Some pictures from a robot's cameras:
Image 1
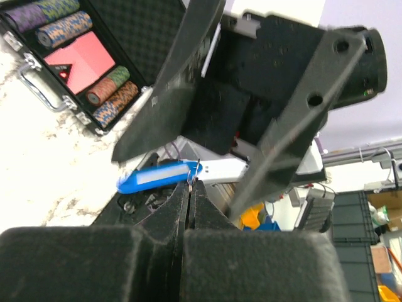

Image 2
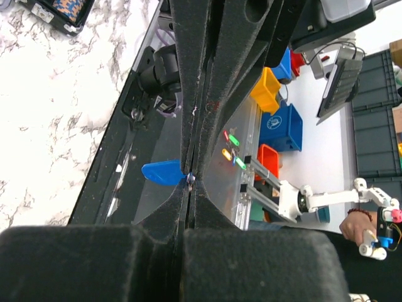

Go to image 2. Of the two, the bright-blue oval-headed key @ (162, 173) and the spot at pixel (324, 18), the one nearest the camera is the bright-blue oval-headed key @ (162, 173).
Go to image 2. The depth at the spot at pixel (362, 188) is 35.4 in.
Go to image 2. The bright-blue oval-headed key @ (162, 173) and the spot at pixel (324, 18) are 15.1 in apart.
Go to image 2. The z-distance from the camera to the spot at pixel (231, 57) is 3.9 in.
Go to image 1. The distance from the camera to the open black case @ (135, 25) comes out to 24.8 in.
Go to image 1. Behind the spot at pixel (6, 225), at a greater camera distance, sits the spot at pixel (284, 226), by 92.7 in.
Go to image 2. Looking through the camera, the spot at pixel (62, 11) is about 16.5 in away.
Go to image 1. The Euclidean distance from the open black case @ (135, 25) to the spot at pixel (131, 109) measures 8.6 in.
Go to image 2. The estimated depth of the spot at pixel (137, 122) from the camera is 22.1 in.
